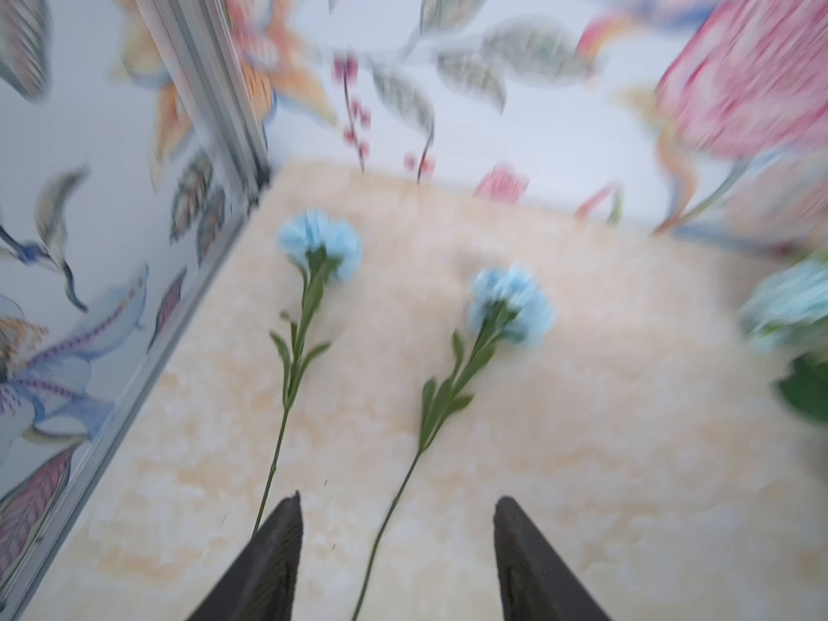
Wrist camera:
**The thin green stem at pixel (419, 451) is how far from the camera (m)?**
Close to 0.256 m.

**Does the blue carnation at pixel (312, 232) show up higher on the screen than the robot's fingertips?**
Yes.

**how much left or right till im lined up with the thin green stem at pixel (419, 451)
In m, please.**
Estimate: 0.015 m to the right.

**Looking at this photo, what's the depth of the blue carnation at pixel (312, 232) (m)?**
I'd estimate 0.285 m.

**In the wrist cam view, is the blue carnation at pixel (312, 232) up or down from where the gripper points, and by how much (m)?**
That's 0.014 m up, gripper frame.

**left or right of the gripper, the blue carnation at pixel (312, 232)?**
My answer: left.

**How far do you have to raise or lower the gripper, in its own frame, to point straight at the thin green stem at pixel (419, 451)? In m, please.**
Shift 0.108 m down.

